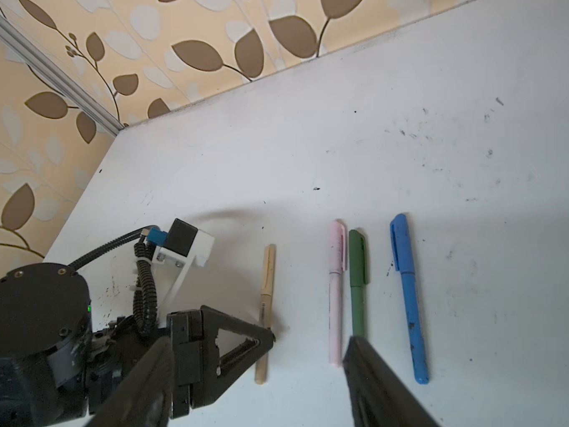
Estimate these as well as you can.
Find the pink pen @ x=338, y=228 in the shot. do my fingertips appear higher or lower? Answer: Lower
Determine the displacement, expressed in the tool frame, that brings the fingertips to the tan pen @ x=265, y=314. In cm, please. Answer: 1 centimetre right, then 17 centimetres down, then 16 centimetres forward
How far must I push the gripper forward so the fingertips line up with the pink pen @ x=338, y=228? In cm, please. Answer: 20 centimetres
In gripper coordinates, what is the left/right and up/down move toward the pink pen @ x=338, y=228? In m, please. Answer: 0.09 metres right, then 0.09 metres down
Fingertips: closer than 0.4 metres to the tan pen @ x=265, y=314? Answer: Yes
